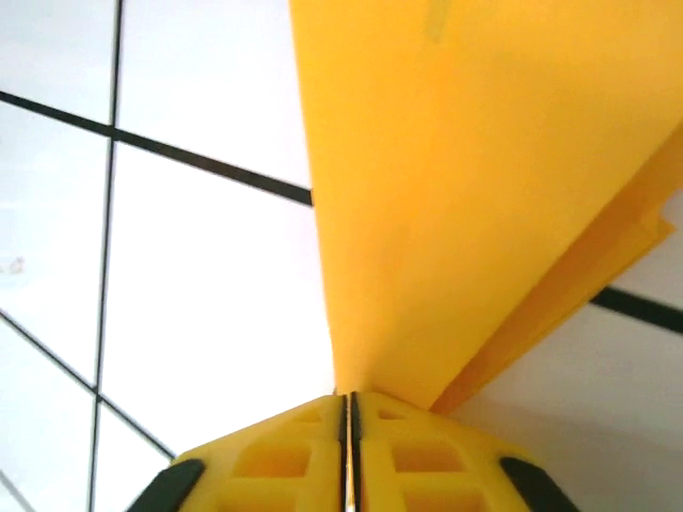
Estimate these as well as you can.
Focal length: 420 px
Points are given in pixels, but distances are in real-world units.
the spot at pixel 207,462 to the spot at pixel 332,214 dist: 5.1 cm.
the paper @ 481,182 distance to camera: 6.9 cm.
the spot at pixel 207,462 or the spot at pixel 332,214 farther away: The spot at pixel 332,214.
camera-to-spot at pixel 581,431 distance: 7.6 cm.
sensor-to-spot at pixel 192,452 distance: 6.7 cm.
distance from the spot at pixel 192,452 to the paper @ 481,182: 6.4 cm.
